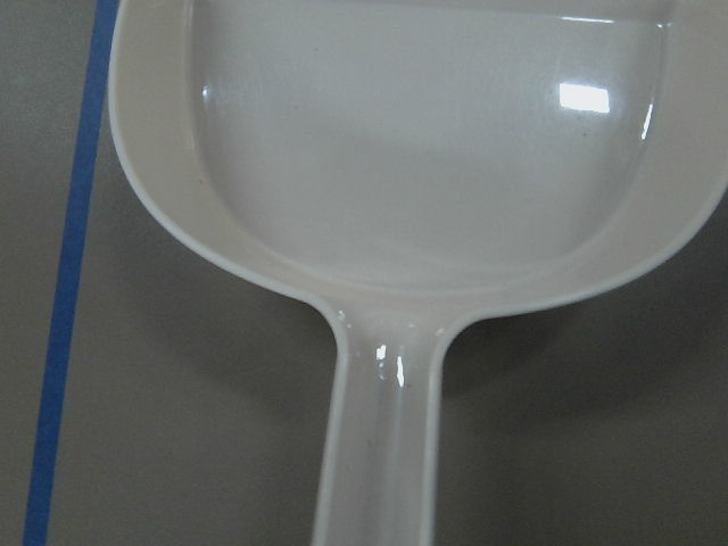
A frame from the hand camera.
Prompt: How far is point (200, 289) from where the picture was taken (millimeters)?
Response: I'd say 225 mm.

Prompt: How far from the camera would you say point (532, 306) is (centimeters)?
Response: Depth: 17.2 cm.

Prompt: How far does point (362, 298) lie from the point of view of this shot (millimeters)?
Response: Approximately 202 mm.

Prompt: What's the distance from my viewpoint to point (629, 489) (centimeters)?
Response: The depth is 20.5 cm.

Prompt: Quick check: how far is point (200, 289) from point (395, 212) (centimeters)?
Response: ~8.9 cm

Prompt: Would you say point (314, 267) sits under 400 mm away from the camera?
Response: Yes.

